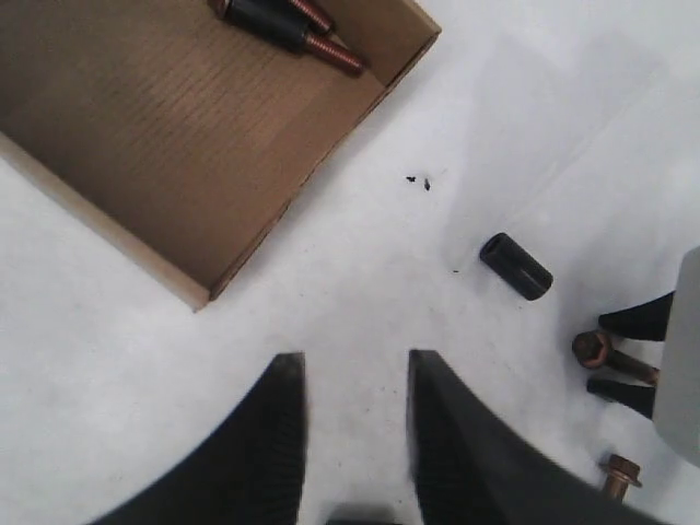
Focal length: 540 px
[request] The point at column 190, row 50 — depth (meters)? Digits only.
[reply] 0.238
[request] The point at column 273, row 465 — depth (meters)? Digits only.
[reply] 0.079
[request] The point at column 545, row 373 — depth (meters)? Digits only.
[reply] 0.274
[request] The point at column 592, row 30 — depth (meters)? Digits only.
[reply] 0.316
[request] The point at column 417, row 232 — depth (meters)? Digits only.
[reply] 0.262
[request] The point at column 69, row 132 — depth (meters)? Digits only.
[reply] 0.218
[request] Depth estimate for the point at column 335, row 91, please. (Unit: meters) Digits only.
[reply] 0.256
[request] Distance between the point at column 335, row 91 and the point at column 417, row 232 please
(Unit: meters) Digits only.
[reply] 0.078
